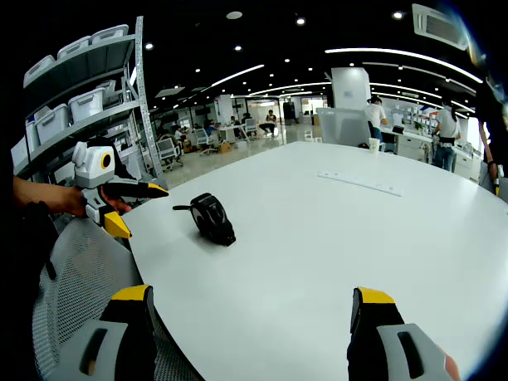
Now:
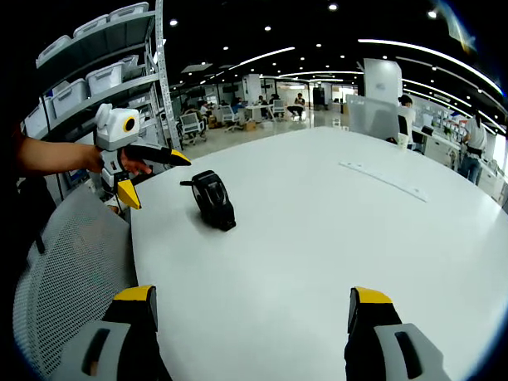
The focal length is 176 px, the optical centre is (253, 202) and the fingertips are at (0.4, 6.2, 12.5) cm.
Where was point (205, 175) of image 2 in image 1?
[203, 198]
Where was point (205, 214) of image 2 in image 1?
[205, 233]
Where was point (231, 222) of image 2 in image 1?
[232, 237]
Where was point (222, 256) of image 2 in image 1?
[225, 270]
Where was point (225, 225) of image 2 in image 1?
[226, 240]
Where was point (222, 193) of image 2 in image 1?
[221, 212]
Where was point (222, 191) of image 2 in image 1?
[221, 210]
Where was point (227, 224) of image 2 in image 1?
[228, 239]
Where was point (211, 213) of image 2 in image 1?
[212, 231]
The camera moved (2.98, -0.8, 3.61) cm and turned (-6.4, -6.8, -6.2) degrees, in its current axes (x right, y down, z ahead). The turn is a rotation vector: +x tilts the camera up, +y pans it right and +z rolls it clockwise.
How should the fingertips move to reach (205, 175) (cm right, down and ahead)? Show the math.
In image 1: (203, 198)
Lens distortion: small
Without the rotation = (203, 198) rotated by (6.4, 6.8, 6.2) degrees = (226, 174)
Shift in x = 226 − 205 = 21 px
Pixels from centre = 226 − 253 = -27 px
Depth = (focal length × move right − pixels from centre × move ahead) / shift = (176 × 2.98 − (-27) × 3.61) / 21 = (524.48 − (-97.47)) / 21 = 621.95 / 21 = 29.6 cm
Right of the camera ≈ -8.4 cm
Down from the camera ≈ -4.7 cm
Offset = (right, down, depth) − fingertips = (-8.4, -4.7, 29.6) − (0.4, 6.2, 12.5) = (-8.8, -10.9, 17.1) cm
Between the fingers? no
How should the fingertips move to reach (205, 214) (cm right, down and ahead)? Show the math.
In image 1: (205, 233)
Lens distortion: small
Without the rotation = (205, 233) rotated by (6.4, 6.8, 6.2) degrees = (225, 208)
Shift in x = 225 − 205 = 20 px
Pixels from centre = 225 − 253 = -28 px
Depth = (focal length × move right − pixels from centre × move ahead) / shift = (176 × 2.98 − (-28) × 3.61) / 20 = (524.48 − (-101.08)) / 20 = 625.56 / 20 = 31.3 cm
Right of the camera ≈ -8.8 cm
Down from the camera ≈ 2.2 cm
Offset = (right, down, depth) − fingertips = (-8.8, 2.2, 31.3) − (0.4, 6.2, 12.5) = (-9.2, -4.0, 18.8) cm
Between the fingers? no
